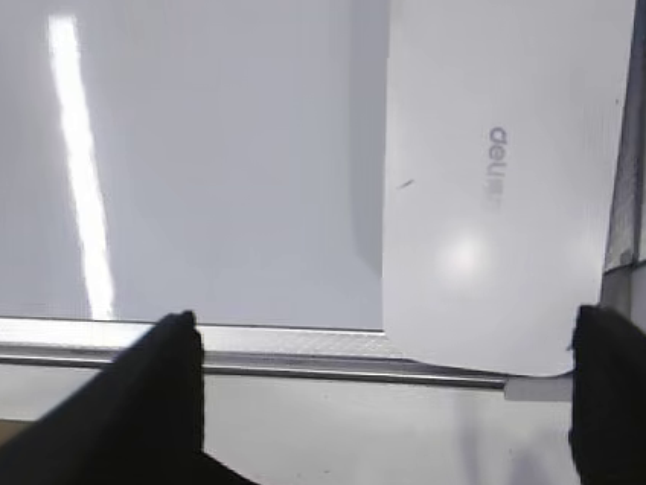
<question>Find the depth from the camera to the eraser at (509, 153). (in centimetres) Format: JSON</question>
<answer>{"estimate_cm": 20.0}</answer>
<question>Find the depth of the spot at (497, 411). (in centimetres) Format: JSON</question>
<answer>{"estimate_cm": 26.9}</answer>
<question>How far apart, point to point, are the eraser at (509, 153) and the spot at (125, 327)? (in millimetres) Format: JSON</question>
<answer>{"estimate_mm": 160}</answer>
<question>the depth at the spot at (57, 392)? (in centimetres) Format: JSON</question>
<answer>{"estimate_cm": 30.9}</answer>
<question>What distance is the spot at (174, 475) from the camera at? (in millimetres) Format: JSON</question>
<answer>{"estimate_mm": 112}</answer>
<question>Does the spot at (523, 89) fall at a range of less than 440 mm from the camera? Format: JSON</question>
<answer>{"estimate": true}</answer>
